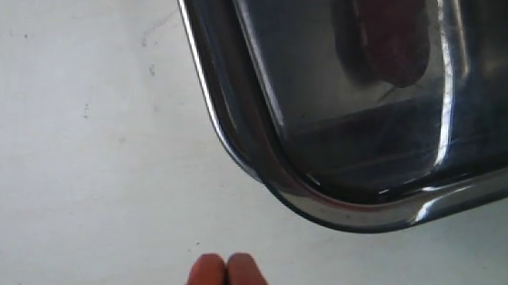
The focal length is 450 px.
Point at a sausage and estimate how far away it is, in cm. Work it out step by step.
Position in the image: (391, 35)
Edge pixels: (360, 31), (427, 26)
Apparent span = sqrt((427 - 360)^2 + (31 - 26)^2) = 67 px
Physical span ≈ 3.1 cm
Distance = focal length * physical span / apparent span = 450 * 3.1 / 67 = 20.8 cm
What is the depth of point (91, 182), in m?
0.22
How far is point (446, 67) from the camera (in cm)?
21.0
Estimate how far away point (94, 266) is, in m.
0.23
